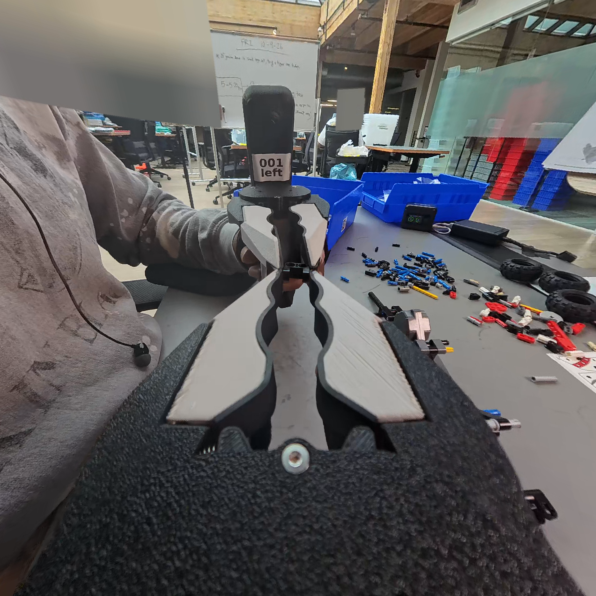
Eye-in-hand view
**What distance is the spot at (10, 137) from the camera at in cm? No need to be exact. Say it as you would aloud.**
twenty centimetres

**For my depth test, please say which of the spot at (200, 255) and the spot at (171, 377) is the farther object.**
the spot at (200, 255)

**Can you tell how much farther the camera is from the spot at (562, 363) than from the spot at (22, 296) in cm? No need to be exact. Say it as you would aloud.**
ten centimetres

**Identify the one closer to the camera: the spot at (545, 89) or the spot at (179, 242).**
the spot at (179, 242)

